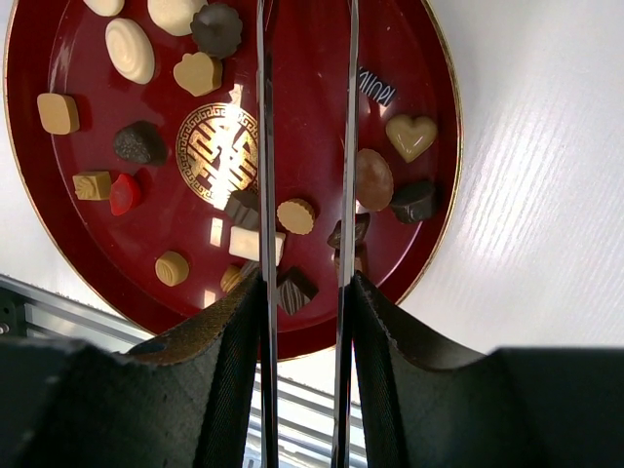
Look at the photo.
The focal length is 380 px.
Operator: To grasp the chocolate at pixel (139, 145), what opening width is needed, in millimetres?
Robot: I'd say 32mm.
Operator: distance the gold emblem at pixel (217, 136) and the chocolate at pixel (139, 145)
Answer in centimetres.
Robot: The distance is about 5.2cm.
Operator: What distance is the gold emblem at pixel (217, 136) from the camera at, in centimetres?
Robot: I'd say 25.4cm.
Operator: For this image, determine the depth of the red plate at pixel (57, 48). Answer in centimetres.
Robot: The red plate at pixel (57, 48) sits about 25.6cm away.
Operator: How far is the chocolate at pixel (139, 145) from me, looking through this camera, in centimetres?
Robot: The chocolate at pixel (139, 145) sits about 25.3cm away.
